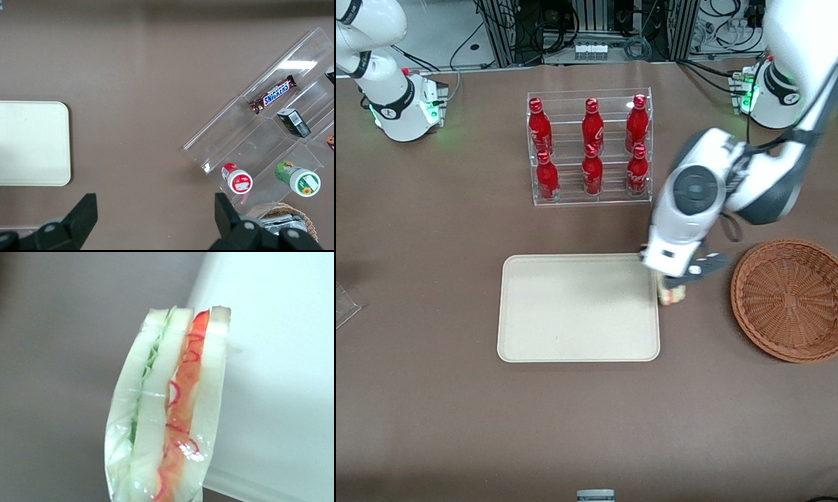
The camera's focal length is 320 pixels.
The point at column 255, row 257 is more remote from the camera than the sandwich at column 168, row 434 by 0.148 m.
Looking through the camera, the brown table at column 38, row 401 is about 0.311 m away.
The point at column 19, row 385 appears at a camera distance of 0.309 m.
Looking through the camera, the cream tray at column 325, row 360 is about 0.279 m away.
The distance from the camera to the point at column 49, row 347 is 0.298 m.
